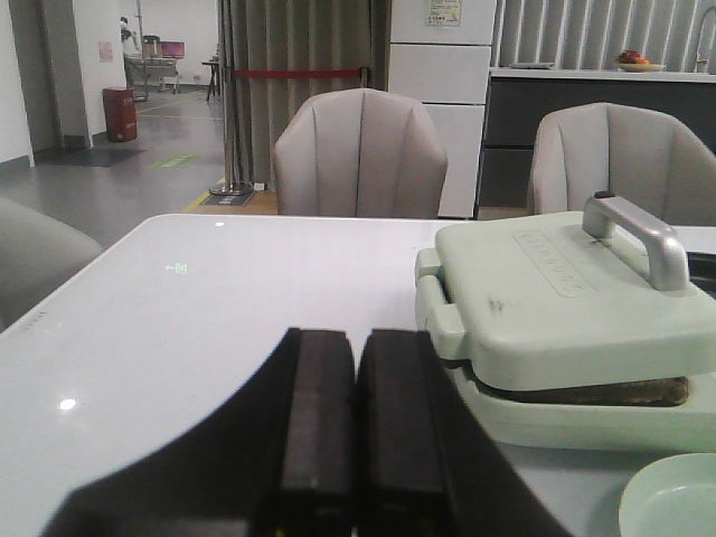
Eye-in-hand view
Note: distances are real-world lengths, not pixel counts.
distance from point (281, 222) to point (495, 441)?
about 59.0cm

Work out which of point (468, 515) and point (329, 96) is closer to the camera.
point (468, 515)

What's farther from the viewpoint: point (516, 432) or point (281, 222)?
point (281, 222)

